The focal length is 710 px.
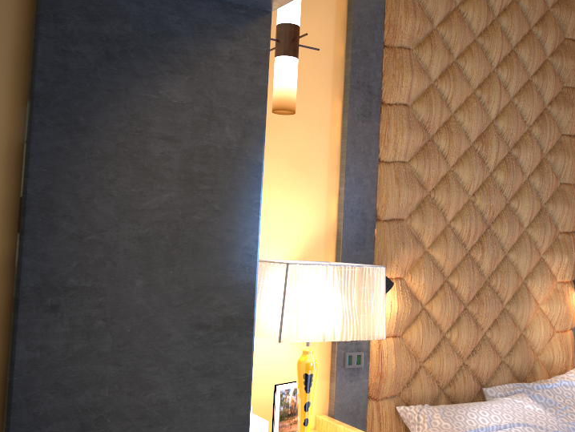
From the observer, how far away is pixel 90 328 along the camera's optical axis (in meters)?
1.64

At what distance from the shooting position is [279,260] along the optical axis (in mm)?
3115

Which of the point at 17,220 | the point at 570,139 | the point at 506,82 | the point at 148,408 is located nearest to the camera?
the point at 17,220

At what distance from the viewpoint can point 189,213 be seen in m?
1.76

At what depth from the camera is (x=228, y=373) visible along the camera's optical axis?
1806mm

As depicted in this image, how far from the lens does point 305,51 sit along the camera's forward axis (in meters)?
3.39

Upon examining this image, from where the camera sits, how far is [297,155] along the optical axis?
3.36 m

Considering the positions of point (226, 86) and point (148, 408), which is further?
point (226, 86)

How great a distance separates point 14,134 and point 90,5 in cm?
34

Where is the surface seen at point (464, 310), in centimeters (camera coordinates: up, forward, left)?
(-51, 379, -95)

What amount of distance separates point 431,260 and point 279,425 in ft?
3.81

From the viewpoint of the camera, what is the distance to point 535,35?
160 inches

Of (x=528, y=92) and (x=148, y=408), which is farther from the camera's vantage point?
(x=528, y=92)

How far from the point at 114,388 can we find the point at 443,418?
216 centimetres

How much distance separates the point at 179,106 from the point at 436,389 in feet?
8.10

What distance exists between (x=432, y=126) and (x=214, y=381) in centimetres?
228

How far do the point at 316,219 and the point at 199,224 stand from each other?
66.1 inches

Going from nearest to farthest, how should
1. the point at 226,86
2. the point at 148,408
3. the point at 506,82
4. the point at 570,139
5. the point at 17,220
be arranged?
1. the point at 17,220
2. the point at 148,408
3. the point at 226,86
4. the point at 506,82
5. the point at 570,139

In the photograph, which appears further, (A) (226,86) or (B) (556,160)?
(B) (556,160)

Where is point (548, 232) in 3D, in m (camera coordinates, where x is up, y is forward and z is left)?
(-0.09, 4.08, -1.52)

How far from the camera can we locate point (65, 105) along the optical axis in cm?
161

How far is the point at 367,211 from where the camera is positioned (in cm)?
349

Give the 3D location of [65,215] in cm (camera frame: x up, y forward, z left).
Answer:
(0, 161, 50)
